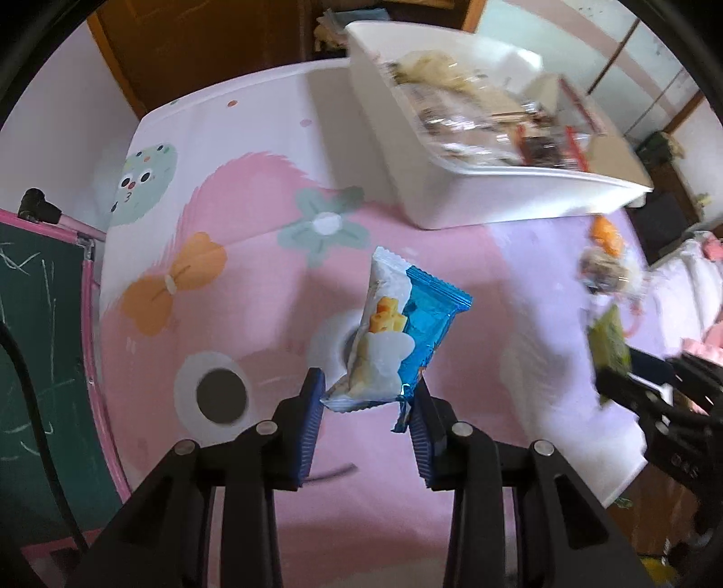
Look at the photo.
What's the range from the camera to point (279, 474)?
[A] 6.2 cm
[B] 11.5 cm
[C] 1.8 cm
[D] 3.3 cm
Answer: A
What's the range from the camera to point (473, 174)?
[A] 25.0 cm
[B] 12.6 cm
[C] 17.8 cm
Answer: B
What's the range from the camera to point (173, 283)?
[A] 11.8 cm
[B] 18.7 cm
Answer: B
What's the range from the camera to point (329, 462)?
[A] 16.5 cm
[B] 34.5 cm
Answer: A
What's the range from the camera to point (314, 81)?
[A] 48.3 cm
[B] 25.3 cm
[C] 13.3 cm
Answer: B
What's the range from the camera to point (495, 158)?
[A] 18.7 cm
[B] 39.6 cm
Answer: A
